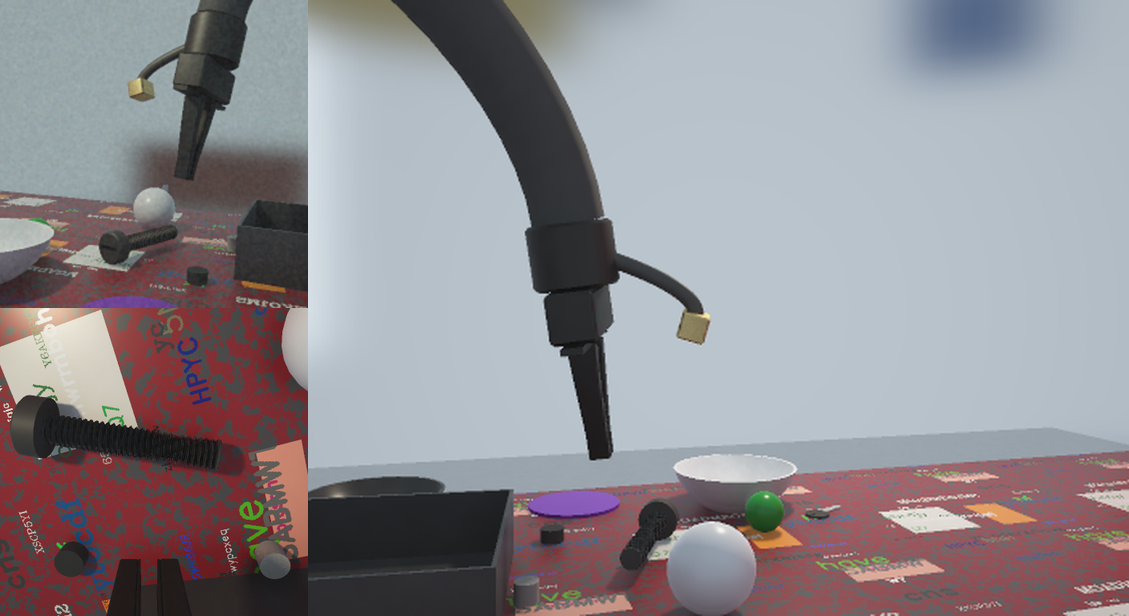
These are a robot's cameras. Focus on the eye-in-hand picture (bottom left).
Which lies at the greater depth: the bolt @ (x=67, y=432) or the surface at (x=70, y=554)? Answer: The surface at (x=70, y=554)
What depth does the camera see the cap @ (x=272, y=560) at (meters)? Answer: Approximately 0.200 m
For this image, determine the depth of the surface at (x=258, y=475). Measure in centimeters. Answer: Approximately 20.3 cm
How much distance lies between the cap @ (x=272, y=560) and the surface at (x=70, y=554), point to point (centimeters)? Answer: Approximately 14.1 cm
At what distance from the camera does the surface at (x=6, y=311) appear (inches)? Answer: Approximately 7.5 in
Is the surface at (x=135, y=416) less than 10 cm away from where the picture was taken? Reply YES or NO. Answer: NO
